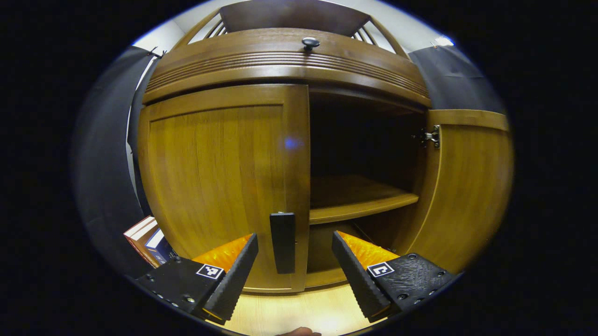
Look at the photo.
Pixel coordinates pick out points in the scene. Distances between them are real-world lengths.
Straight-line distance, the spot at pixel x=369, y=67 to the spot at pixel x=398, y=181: 28.3 centimetres.
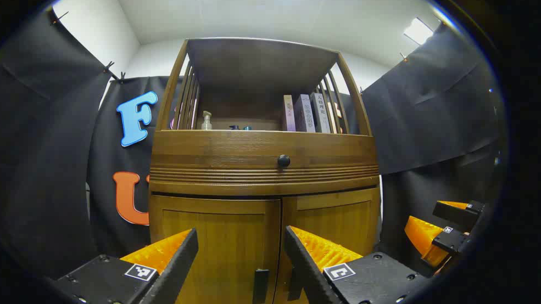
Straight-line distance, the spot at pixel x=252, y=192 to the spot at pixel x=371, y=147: 29.2 centimetres.
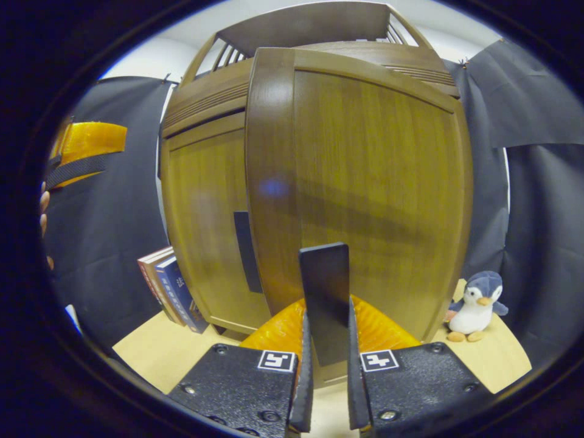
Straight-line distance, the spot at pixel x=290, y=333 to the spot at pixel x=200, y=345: 59.0 centimetres.
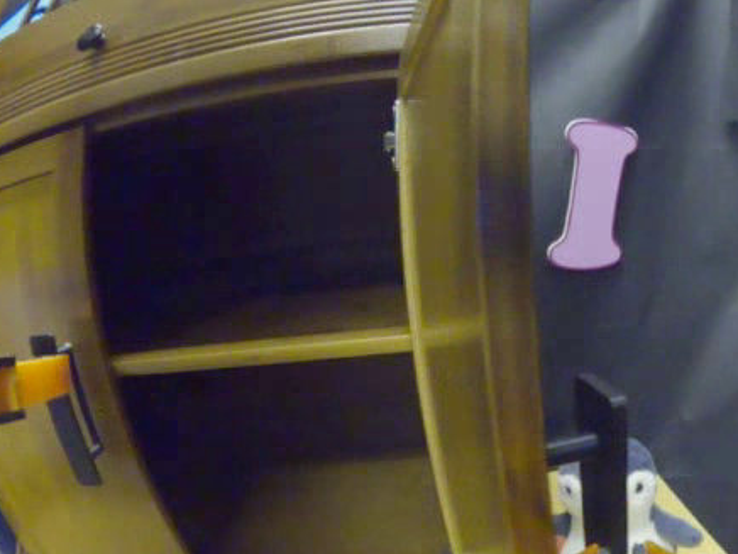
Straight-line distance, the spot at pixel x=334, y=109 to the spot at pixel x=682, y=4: 87.9 centimetres.
